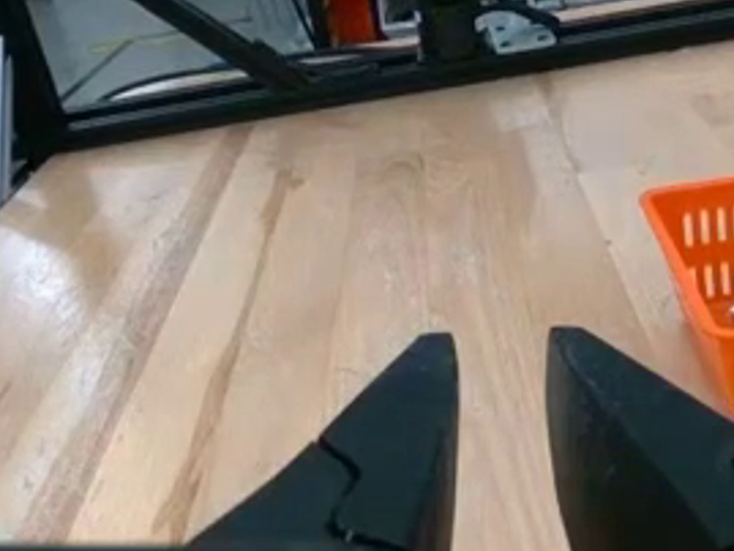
Compute the norm of the vector from the spot at (x=118, y=377) to the spot at (x=80, y=459). I need it in inches. -> 2.4 inches
distance from the spot at (x=115, y=429) to the spot at (x=208, y=107) in inches? -> 16.2 inches
Judging from the image, how far is the spot at (x=263, y=115) from the spot at (x=77, y=154) in inches? -> 6.5 inches
